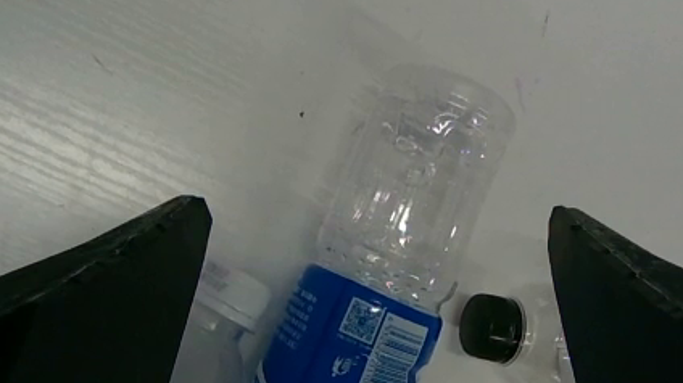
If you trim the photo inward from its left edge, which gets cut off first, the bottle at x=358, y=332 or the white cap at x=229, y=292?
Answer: the white cap
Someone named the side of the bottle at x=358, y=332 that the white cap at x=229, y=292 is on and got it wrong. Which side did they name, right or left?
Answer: right
